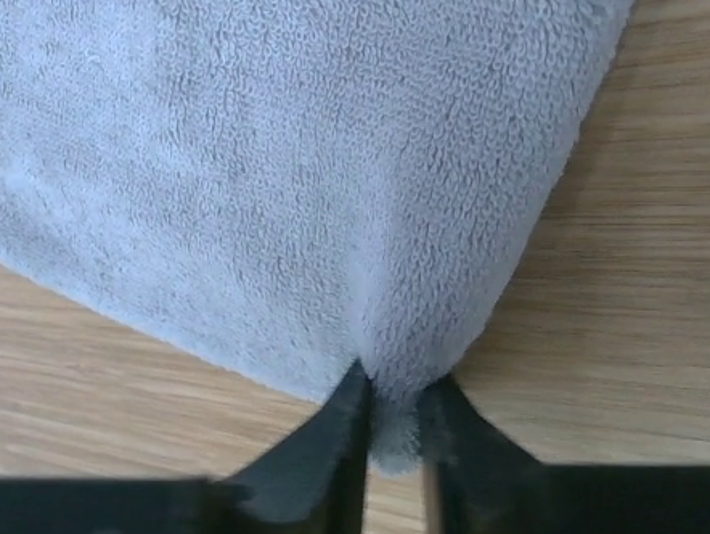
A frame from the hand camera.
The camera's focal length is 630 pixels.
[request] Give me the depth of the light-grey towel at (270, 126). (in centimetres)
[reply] I'd say 13.3 centimetres.
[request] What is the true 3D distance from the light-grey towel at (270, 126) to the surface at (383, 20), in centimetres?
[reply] Looks like 3.3 centimetres.
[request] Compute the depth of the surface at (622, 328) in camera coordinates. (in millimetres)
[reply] I'd say 121 millimetres.
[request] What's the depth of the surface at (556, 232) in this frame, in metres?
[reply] Approximately 0.121 metres.
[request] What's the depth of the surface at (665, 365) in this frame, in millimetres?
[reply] Maybe 119 millimetres.
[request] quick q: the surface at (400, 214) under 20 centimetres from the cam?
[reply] Yes
